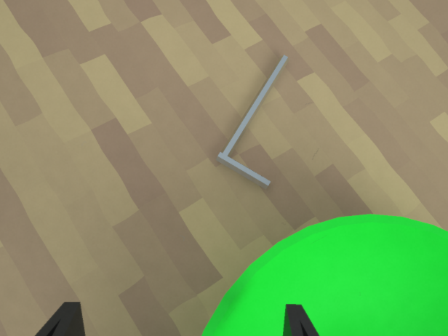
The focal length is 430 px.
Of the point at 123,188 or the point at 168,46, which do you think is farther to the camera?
the point at 168,46

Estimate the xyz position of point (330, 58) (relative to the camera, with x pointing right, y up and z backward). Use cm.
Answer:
(5.4, 5.6, -22.1)

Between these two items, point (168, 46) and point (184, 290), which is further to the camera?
point (168, 46)

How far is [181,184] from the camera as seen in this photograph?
7.09 inches

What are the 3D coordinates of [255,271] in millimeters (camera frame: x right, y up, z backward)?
(10, -33, -136)

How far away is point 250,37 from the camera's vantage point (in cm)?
21.6

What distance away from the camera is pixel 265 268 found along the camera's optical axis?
0.139 metres

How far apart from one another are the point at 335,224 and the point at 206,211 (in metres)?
0.055

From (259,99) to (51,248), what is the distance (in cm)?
10.8

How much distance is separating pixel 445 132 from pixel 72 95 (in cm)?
18.0

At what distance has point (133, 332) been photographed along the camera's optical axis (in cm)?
15.6

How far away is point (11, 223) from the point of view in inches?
6.38

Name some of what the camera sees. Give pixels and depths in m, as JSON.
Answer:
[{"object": "hex key", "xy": [245, 124], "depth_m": 0.192}]

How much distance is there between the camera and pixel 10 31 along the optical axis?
0.193m

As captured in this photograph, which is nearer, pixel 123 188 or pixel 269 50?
pixel 123 188

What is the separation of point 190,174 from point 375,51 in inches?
4.87

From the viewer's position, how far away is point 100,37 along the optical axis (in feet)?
0.657

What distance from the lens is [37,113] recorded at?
180 millimetres
